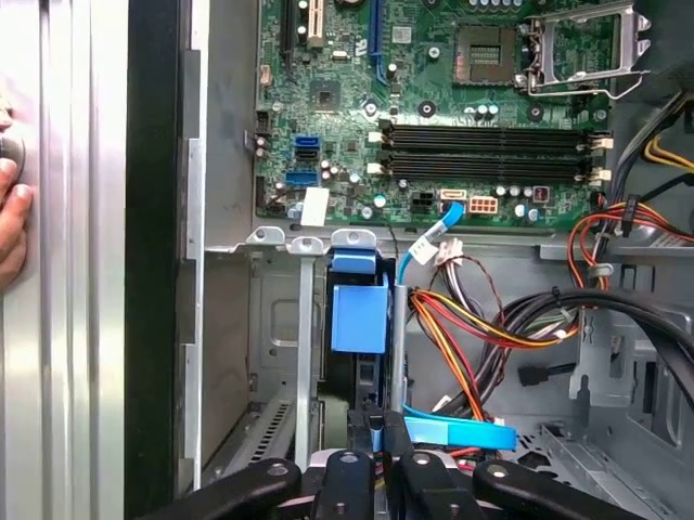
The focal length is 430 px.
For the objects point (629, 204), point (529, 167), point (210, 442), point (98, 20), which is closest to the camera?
point (210, 442)

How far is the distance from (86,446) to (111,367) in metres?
0.069

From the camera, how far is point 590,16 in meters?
0.281

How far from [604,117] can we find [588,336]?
15.2 centimetres

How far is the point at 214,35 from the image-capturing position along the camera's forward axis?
23.0 centimetres

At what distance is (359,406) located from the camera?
0.570 feet

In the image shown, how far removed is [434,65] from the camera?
299 millimetres

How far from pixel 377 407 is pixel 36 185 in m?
0.329

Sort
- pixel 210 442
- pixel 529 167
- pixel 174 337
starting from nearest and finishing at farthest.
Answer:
pixel 174 337 → pixel 210 442 → pixel 529 167

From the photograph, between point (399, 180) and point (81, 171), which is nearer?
point (399, 180)

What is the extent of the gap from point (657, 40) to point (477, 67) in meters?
0.106

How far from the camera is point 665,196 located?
1.000 feet

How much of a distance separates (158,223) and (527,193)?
236 millimetres

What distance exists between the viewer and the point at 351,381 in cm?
17.3

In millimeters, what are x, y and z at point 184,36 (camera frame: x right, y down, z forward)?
(-59, -83, 153)

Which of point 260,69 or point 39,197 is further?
point 39,197

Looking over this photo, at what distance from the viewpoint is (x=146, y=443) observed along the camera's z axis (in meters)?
0.157

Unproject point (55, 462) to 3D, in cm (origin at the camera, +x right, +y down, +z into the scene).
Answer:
(-23.7, 16.0, 34.5)

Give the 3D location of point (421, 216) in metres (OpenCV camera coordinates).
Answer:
(0.053, -0.035, 0.304)

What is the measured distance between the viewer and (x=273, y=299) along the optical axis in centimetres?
32.6

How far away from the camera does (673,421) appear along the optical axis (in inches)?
11.41

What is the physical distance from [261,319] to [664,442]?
262 millimetres
